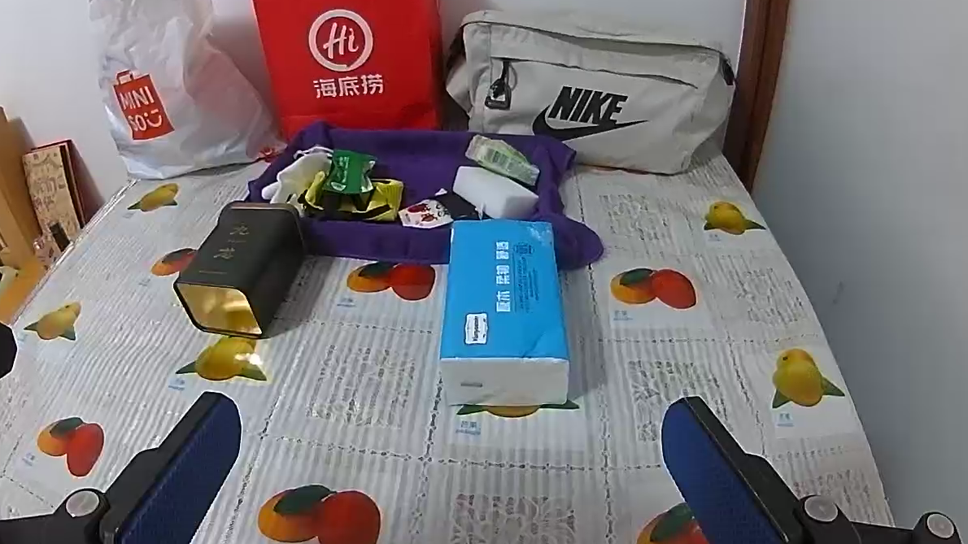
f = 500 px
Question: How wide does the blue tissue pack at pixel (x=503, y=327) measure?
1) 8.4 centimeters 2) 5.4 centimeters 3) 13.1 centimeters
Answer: 1

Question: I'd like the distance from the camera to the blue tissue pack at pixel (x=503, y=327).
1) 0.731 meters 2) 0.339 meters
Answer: 2

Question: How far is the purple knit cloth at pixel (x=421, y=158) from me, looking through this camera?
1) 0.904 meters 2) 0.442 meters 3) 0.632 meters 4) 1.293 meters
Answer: 3

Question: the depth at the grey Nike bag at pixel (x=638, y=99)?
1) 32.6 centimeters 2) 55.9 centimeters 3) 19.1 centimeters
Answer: 2

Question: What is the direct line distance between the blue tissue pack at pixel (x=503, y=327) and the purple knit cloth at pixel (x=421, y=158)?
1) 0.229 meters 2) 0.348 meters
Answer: 2

